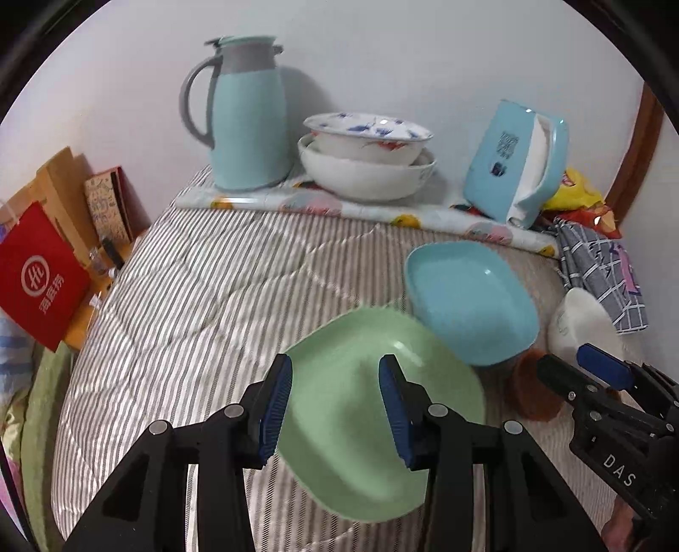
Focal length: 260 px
Seen from the camera, the spot at pixel (279,411) lies at a depth of 0.090m.
In camera coordinates, the green square plate at (369,420) has a depth of 0.178m.
The straight-line distance between the teal jug at (246,119) and the green square plate at (369,420) is 0.367m.
distance from the blue tissue box at (517,161) to the spot at pixel (474,333) is roughly 0.260m
Of the teal jug at (246,119) and the spot at pixel (509,335), the one sitting further away is the teal jug at (246,119).
The spot at pixel (263,398) is at a depth of 0.084m.
The z-distance from the camera to the spot at pixel (248,125) is 0.280m.
Measured in 3D, the distance from the spot at pixel (509,335) to the spot at pixel (351,282) is 0.178m.
